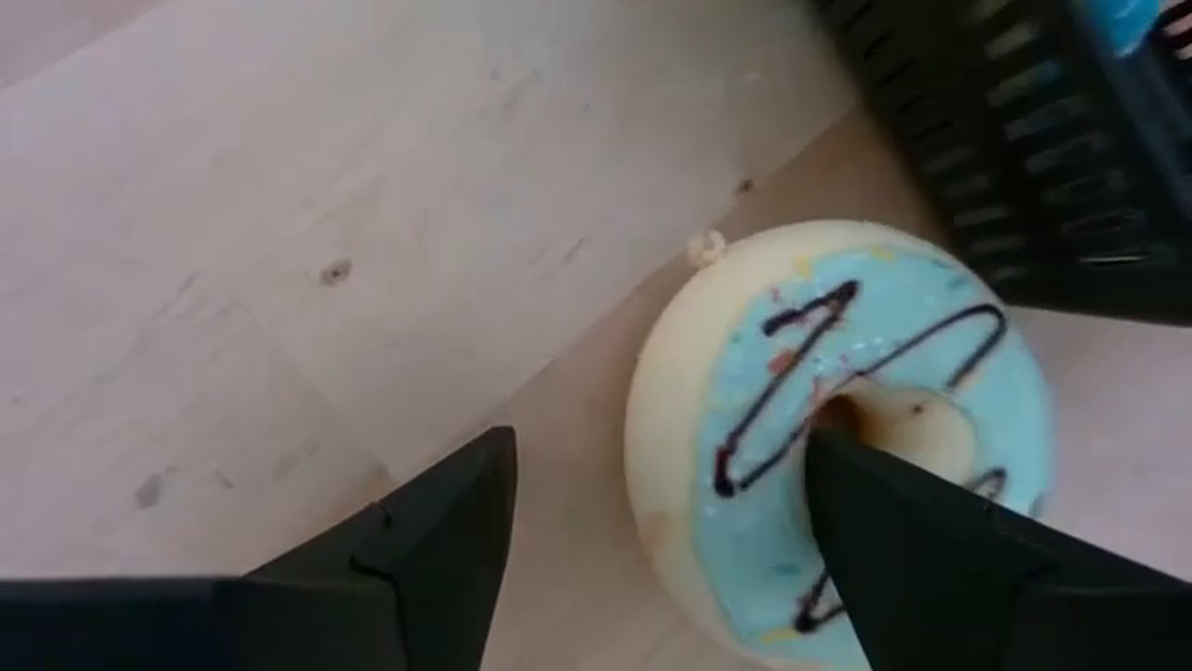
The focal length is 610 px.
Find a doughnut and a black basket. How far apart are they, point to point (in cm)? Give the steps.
Doughnut: pixel (839, 327), depth ≈ 10.4 cm
Black basket: pixel (1040, 127), depth ≈ 11.0 cm
Gap in the image plane ≈ 5.4 cm
Depth gap = 11.0 - 10.4 = 0.6 cm
Total distance = sqrt(gap in the image plane^2 + depth gap^2) = sqrt(5.4^2 + 0.6^2) = 5.4 cm
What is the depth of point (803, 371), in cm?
10.2
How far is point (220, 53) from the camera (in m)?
0.108
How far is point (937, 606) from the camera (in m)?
0.070
